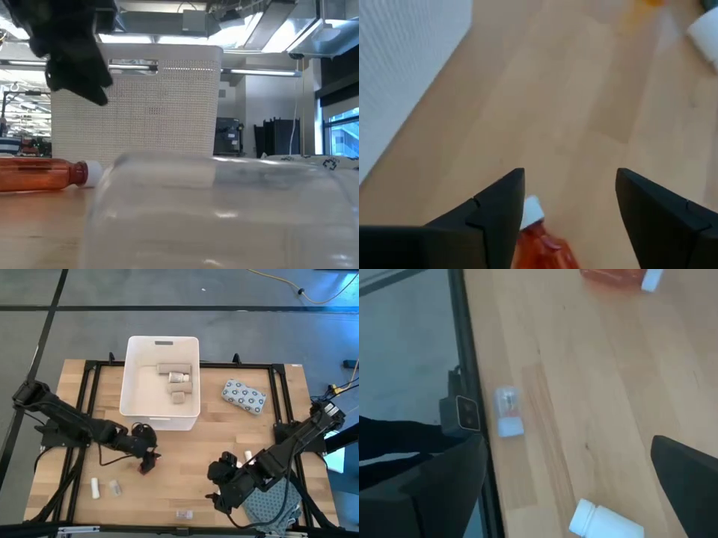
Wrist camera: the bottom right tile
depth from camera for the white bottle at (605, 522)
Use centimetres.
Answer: around 24.3 centimetres
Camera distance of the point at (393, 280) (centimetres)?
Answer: around 162.0 centimetres
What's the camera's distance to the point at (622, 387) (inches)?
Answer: around 11.7 inches
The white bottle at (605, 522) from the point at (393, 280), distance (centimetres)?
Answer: around 194.5 centimetres
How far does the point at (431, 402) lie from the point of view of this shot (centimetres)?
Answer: around 133.3 centimetres
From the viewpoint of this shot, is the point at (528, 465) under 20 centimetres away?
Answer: no
